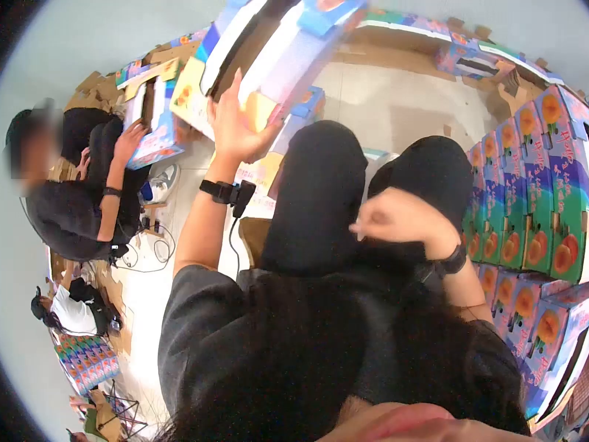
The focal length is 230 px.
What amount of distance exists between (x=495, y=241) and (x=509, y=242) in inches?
2.83

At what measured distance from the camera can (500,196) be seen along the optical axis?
0.43 meters

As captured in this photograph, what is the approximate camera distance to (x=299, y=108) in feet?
2.12

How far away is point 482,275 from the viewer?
1.552 feet

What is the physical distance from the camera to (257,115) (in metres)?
0.36

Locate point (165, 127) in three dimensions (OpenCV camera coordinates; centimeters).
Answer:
(-44.0, -30.7, 61.9)

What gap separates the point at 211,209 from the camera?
0.36 metres

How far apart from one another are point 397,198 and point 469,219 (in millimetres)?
555

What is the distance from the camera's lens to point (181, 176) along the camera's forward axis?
1081mm

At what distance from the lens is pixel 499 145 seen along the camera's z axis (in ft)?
1.34

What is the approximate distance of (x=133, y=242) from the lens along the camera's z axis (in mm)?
1116

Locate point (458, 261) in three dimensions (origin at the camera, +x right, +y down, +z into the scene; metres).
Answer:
(0.233, 0.060, 0.258)

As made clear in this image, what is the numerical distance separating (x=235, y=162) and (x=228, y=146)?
0.100 ft

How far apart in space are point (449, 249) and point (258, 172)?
1.820 feet

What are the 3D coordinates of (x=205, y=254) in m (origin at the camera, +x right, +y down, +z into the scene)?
(-0.157, 0.058, 0.370)

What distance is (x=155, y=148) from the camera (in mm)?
629

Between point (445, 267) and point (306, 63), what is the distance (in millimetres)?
390

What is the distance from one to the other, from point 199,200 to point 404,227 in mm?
321
